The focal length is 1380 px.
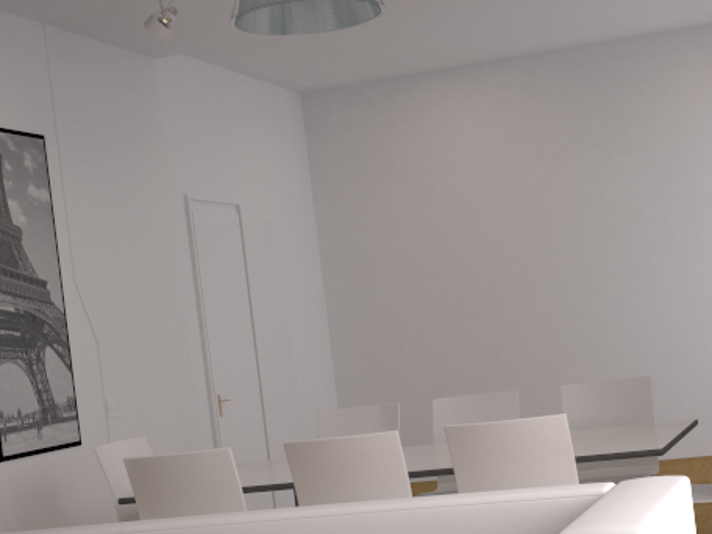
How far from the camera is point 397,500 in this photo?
3.60 m

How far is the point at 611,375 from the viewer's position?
11.4 metres

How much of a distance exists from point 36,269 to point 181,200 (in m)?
2.25

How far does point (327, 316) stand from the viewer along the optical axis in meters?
12.3

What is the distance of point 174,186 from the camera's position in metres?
9.91

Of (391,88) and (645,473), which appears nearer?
(645,473)

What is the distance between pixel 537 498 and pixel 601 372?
321 inches

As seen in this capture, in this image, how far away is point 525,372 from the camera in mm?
11636

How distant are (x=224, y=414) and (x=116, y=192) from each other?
2054mm

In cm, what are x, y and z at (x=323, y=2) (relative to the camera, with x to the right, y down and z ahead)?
(-10, -82, 436)

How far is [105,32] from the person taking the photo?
28.4 ft

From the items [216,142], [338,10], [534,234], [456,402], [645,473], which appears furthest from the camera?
[534,234]

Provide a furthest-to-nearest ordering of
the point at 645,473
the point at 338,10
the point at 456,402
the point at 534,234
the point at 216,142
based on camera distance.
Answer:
the point at 534,234 > the point at 216,142 > the point at 456,402 > the point at 645,473 > the point at 338,10

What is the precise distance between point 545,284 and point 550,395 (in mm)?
937

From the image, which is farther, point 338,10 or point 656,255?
point 656,255

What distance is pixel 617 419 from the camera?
695cm

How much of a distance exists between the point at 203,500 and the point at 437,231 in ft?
21.6

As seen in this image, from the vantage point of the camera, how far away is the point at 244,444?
407 inches

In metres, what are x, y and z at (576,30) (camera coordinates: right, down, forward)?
(1.74, -1.86, 10.88)

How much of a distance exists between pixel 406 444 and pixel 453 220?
1981 mm

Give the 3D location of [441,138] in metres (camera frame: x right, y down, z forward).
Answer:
(0.73, -1.10, 11.91)

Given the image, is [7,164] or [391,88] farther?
[391,88]

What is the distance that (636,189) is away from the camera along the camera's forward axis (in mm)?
11318
